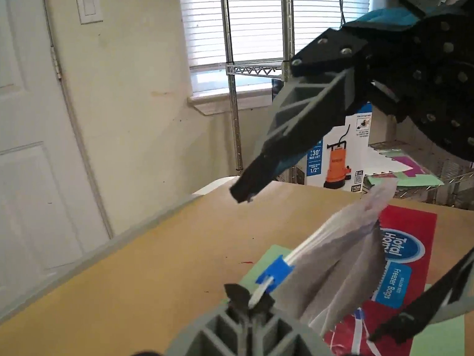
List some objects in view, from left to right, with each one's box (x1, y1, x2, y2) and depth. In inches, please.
- blue and white pump box: [306, 103, 372, 192]; 32.5 in
- green paper sheet: [367, 172, 443, 187]; 35.5 in

